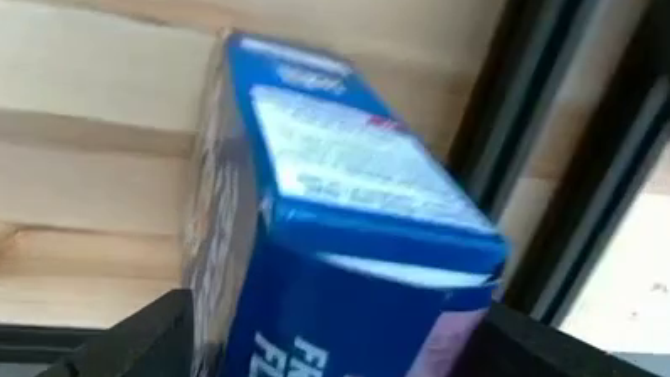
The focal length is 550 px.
What's the vertical misalignment between the gripper heading and the blue cereal box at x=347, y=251, seen in the wrist cam?
A: 2.4cm up
B: 2.4cm down
Answer:
A
